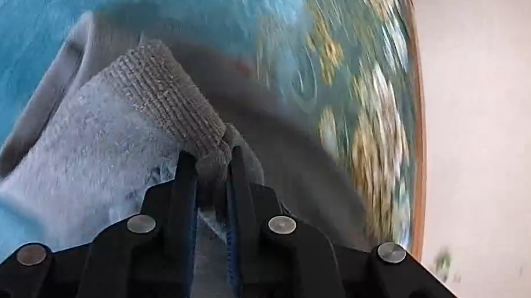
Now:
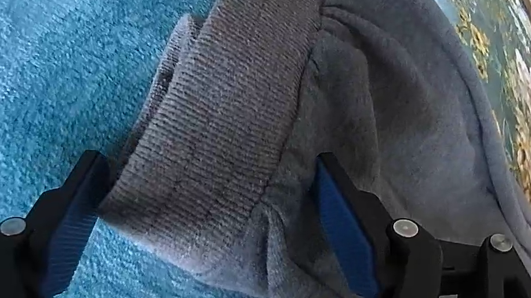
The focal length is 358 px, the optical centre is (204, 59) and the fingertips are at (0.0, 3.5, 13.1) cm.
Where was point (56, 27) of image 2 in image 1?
out of view
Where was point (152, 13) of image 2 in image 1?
out of view
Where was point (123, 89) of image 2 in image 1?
[46, 46]
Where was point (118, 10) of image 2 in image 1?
out of view
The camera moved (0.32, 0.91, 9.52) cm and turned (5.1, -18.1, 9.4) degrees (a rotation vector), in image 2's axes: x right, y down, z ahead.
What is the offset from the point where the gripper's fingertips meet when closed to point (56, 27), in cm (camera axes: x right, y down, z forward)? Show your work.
Match in image 1: out of view, so can't triangulate
Depth by eye ~ 13.6 cm
Right of the camera ~ -6.0 cm
Down from the camera ~ -1.3 cm
Offset = (right, down, depth) - fingertips = (-6.0, -1.3, 13.6) - (0.0, 3.5, 13.1) = (-6.0, -4.8, 0.5) cm
Between the fingers? no
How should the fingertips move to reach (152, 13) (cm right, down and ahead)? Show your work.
Match in image 1: out of view, so can't triangulate
Depth by eye ~ 16.0 cm
Right of the camera = (x - centre x) * depth / focal length = (152 - 204) * 16.0 / 358 = -2.3 cm
Down from the camera = (y - centre y) * depth / focal length = (13 - 59) * 16.0 / 358 = -2.1 cm
Offset = (right, down, depth) - fingertips = (-2.3, -2.1, 16.0) - (0.0, 3.5, 13.1) = (-2.3, -5.6, 2.9) cm
Between the fingers? no
